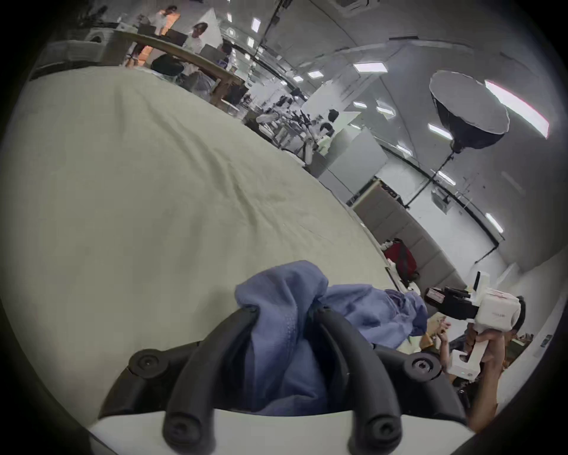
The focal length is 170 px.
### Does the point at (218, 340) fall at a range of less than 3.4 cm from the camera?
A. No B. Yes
A

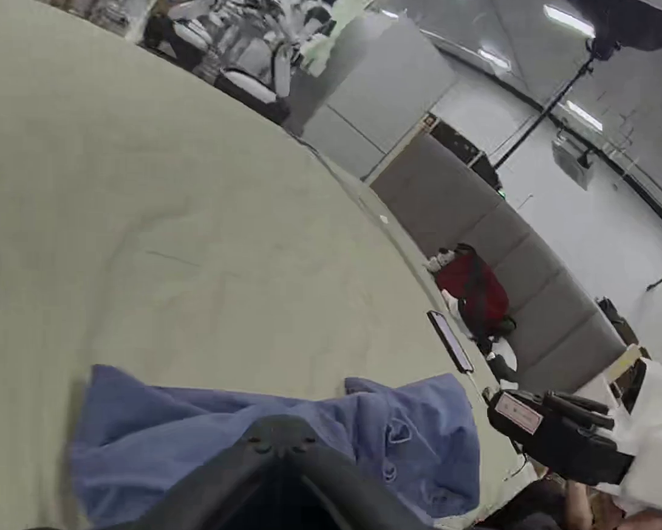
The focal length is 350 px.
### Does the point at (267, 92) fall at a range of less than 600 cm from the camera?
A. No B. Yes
B

